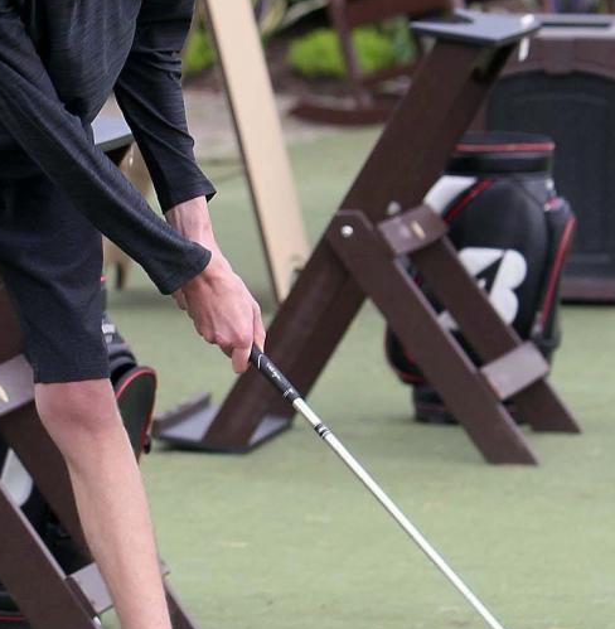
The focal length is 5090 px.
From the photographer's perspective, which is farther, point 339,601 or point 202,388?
point 202,388

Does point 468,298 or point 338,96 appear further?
point 338,96

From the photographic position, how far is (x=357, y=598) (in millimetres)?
9720

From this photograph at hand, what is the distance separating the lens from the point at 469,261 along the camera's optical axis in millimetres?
12797

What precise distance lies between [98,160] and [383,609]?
8.27ft

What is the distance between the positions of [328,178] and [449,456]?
8531 mm

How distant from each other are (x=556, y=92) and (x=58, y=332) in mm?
8247

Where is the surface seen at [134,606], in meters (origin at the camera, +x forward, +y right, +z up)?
(7.50, -0.26, -0.43)

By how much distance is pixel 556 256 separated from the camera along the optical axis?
42.0 ft

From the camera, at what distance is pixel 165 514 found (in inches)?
433

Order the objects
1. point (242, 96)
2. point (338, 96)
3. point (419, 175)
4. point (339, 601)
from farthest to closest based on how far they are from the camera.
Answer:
1. point (338, 96)
2. point (242, 96)
3. point (419, 175)
4. point (339, 601)

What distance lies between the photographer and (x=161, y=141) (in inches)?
310

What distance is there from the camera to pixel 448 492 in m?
11.3

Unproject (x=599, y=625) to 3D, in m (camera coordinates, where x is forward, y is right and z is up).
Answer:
(9.29, 0.53, -0.57)

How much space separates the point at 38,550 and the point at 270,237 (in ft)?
20.4

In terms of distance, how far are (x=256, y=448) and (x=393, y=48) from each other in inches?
575

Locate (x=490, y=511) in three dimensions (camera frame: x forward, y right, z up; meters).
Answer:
(11.00, 0.40, -0.42)

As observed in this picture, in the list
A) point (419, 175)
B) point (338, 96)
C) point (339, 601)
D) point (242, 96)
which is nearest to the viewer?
point (339, 601)

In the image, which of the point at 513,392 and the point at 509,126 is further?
the point at 509,126

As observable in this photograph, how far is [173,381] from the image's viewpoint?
1383 cm

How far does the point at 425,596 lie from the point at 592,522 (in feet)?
3.66

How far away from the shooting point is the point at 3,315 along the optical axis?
29.2 feet

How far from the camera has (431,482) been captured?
11.5m
